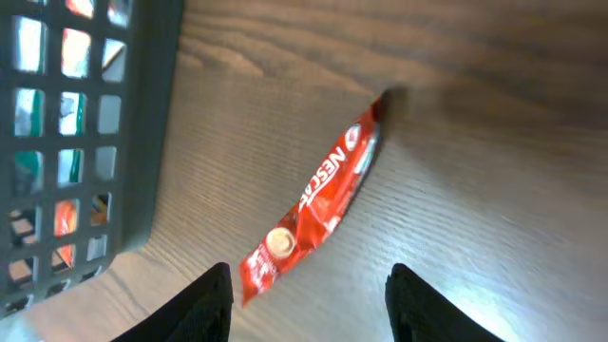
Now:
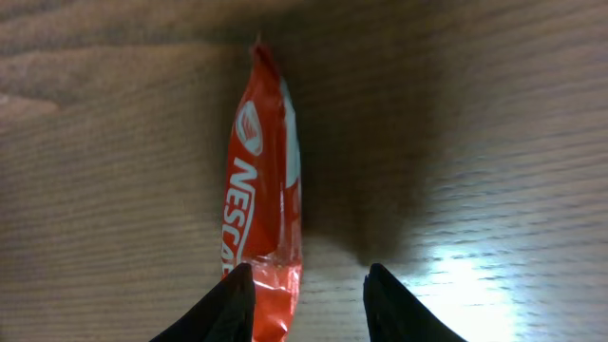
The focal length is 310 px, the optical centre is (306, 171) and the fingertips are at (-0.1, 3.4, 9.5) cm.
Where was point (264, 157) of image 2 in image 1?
[352, 153]
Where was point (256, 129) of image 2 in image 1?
[355, 138]
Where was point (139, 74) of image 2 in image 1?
[314, 79]
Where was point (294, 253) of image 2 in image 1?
[340, 208]
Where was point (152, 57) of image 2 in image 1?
[325, 75]
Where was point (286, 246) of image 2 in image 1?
[337, 203]
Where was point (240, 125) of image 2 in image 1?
[349, 132]
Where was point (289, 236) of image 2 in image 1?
[342, 197]
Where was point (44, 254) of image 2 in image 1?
[212, 143]
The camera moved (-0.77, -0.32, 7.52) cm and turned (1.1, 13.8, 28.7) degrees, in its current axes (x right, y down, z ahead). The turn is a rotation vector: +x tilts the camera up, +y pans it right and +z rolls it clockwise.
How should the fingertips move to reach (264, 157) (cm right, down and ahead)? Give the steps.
Match in image 1: (352, 153)
Lens distortion: small
Without the rotation = (352, 153) rotated by (-1.1, -13.8, -28.7) degrees = (267, 157)
Parallax in x = 267 − 264 = 3 px, too small to triangulate
Depth ≈ 8.6 cm
Right of the camera = (x − centre x) × depth / focal length = (264 − 306) × 8.6 / 310 = -1.2 cm
Down from the camera = (y − centre y) × depth / focal length = (157 − 171) × 8.6 / 310 = -0.4 cm
Offset = (right, down, depth) − fingertips = (-1.2, -0.4, 8.6) − (-0.1, 3.4, 9.5) = (-1.1, -3.8, -0.9) cm
If I closed now, would that point be between the fingertips? no
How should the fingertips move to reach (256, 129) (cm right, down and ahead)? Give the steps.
Match in image 1: (355, 138)
Lens distortion: small
Without the rotation = (355, 138) rotated by (-1.1, -13.8, -28.7) degrees = (263, 143)
Parallax in y = 143 − 129 = 14 px
Pixels from centre = 143 − 171 = -28 px
Depth = (focal length × move down − pixels from centre × move ahead) / parallax = (310 × (-0.32) − (-28) × 7.52) / 14 = (-99.2 − (-210.56)) / 14 = 111.36 / 14 = 8.0 cm
Right of the camera = (x − centre x) × depth / focal length = (256 − 306) × 8.0 / 310 = -1.3 cm
Down from the camera = (y − centre y) × depth / focal length = (129 − 171) × 8.0 / 310 = -1.1 cm
Offset = (right, down, depth) − fingertips = (-1.3, -1.1, 8.0) − (-0.1, 3.4, 9.5) = (-1.2, -4.5, -1.5) cm
If I closed now, would that point be between the fingertips? no
